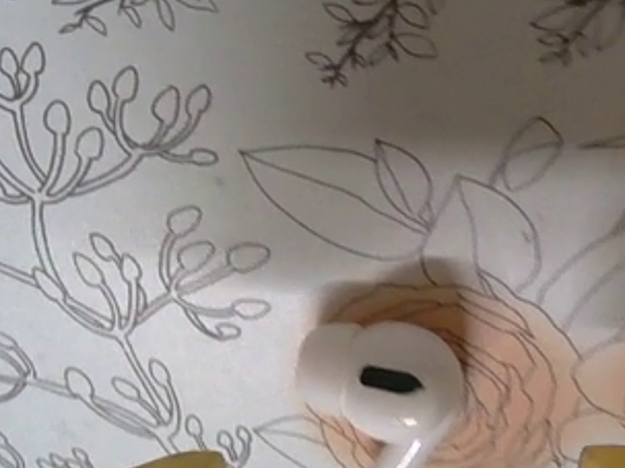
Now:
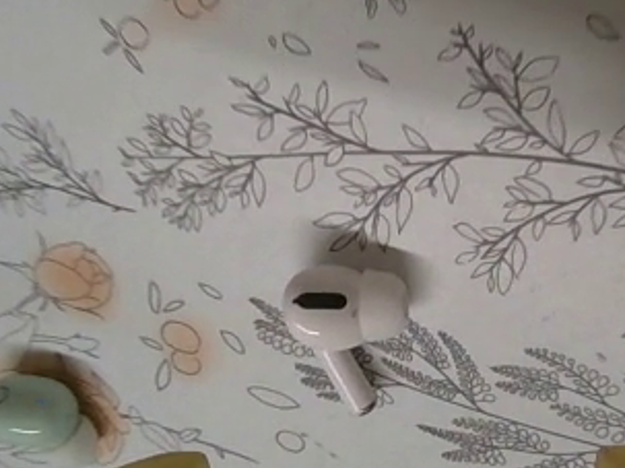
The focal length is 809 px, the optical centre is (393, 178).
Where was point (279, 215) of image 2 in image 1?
out of view
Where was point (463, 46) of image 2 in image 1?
out of view
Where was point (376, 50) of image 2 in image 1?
out of view
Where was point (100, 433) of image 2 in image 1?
out of view
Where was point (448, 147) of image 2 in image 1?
out of view
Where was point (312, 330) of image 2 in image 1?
out of view
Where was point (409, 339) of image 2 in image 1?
out of view
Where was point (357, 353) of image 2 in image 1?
out of view
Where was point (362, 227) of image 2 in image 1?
out of view
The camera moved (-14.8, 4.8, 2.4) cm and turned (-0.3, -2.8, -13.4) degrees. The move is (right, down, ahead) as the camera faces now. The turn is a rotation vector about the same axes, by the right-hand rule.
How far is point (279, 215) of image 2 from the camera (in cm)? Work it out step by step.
Match in image 1: out of view, so can't triangulate
Depth ≈ 15.1 cm
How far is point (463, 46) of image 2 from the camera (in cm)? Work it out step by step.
Match in image 1: out of view, so can't triangulate
Depth ≈ 13.0 cm
